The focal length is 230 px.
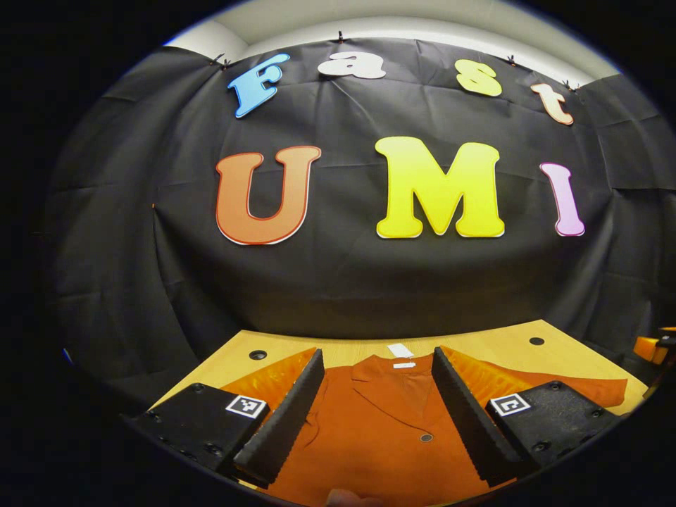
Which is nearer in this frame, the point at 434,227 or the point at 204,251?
the point at 434,227

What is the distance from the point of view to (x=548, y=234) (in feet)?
1.53

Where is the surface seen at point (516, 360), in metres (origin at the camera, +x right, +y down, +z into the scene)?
(0.450, 0.326, 0.385)

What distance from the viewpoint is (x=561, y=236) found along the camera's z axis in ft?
1.50

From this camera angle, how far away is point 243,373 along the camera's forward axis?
473mm

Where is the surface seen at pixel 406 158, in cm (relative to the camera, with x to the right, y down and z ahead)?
(16.6, -28.0, 51.4)

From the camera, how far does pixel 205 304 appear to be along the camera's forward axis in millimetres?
690

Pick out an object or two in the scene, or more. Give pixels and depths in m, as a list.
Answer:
- wooden table (496, 339): 0.515 m
- rust-orange garment (383, 429): 0.268 m

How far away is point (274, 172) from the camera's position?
1.915 feet

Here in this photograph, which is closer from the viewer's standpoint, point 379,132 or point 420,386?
point 420,386

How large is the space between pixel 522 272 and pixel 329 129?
75.3cm

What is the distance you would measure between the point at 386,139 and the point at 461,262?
426 mm

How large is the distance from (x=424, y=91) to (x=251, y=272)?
81.3 centimetres

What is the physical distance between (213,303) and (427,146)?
871 millimetres

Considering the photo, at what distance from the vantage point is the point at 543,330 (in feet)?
1.56

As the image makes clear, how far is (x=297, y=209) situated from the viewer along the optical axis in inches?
22.82

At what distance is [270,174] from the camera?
585 mm

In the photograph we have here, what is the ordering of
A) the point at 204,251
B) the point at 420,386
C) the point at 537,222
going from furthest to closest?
1. the point at 204,251
2. the point at 537,222
3. the point at 420,386
